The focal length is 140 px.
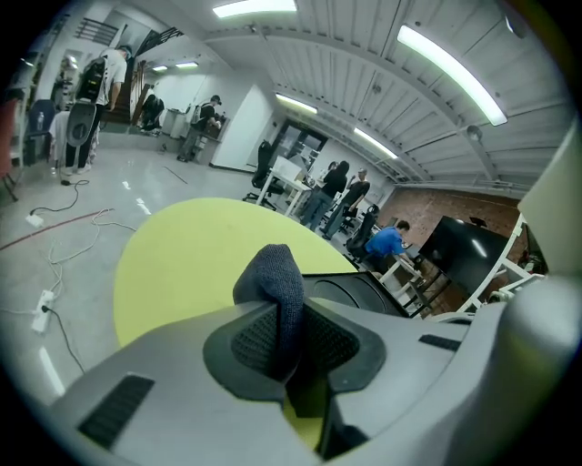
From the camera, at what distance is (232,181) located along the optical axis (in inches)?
122.53

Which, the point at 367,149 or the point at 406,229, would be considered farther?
the point at 367,149

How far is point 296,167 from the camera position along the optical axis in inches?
74.75

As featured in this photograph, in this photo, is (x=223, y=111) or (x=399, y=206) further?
(x=399, y=206)

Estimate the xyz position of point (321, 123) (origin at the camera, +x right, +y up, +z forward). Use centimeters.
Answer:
(112.1, 370.6, 402.8)

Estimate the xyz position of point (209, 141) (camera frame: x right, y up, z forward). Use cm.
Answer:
(-193.6, 216.6, 276.2)

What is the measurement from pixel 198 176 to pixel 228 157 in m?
1.542

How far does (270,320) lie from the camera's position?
8.8cm

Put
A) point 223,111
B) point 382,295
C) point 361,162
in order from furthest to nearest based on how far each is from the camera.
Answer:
point 361,162
point 223,111
point 382,295

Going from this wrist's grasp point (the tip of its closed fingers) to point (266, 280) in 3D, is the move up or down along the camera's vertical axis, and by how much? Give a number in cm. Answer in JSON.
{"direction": "up", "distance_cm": 2.0}

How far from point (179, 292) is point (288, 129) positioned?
6.013 m

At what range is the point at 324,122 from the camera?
3638 mm

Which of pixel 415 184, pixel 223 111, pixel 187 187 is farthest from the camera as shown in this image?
pixel 415 184

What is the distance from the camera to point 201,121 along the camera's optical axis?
2.204 metres

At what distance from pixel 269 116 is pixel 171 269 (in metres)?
5.277

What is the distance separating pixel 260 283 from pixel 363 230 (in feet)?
7.666

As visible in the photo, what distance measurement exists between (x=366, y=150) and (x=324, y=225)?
3.111 meters

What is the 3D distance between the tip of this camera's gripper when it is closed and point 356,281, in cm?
17.6

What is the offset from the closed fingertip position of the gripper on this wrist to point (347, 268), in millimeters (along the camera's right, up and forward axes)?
(207, -86, 365)

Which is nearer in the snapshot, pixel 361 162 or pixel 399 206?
pixel 399 206

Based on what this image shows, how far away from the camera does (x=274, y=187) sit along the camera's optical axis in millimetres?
2412

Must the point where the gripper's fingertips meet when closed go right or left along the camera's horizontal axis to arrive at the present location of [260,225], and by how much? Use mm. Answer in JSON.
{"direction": "left", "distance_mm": 94}

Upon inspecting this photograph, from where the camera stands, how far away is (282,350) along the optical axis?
0.090 meters

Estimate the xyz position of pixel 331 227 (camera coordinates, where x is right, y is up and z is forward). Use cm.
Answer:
(97.8, 5.1, 310.9)

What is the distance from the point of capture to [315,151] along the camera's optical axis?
4.681 metres

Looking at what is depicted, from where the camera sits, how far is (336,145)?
443.7 cm

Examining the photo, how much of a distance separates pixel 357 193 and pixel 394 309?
283.7 centimetres
